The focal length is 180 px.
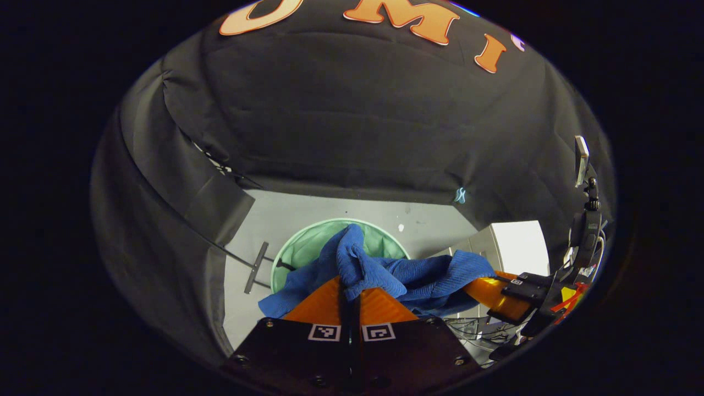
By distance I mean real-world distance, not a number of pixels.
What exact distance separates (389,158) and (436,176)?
312mm

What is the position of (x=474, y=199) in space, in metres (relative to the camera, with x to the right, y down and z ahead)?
(0.849, -0.015, 0.990)

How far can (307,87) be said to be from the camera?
444mm

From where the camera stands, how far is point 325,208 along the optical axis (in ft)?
3.400

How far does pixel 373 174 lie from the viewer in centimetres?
85.9

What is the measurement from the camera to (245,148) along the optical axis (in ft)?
2.254

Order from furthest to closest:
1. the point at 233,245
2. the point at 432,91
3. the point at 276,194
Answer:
1. the point at 276,194
2. the point at 233,245
3. the point at 432,91

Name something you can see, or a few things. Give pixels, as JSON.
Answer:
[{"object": "mount", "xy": [586, 220]}, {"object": "round green laundry hamper", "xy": [308, 245]}, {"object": "blue ribbed garment", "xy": [384, 272]}]

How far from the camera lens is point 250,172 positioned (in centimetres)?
84.4

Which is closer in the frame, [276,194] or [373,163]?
[373,163]

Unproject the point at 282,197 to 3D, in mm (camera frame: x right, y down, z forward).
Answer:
(-428, -26, 1047)

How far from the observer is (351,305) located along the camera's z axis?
0.336 feet

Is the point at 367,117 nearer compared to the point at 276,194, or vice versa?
the point at 367,117

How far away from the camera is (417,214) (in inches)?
42.35

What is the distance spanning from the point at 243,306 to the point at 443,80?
1395 mm

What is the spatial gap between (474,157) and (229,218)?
1418 mm

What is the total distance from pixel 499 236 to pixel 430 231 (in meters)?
0.651

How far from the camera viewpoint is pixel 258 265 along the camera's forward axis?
78.2 cm
